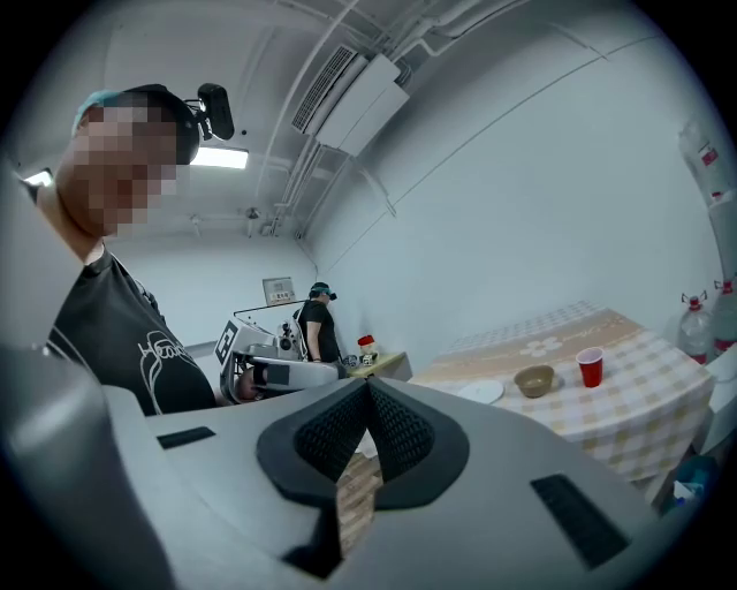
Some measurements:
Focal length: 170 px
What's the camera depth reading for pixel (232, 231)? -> 7.8ft
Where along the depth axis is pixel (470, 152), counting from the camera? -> 3.4ft
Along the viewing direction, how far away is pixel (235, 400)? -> 0.5ft
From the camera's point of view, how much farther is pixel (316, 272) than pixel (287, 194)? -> 3.1ft
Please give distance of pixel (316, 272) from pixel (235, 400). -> 10.1ft
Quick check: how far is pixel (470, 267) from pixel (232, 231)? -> 11.0ft
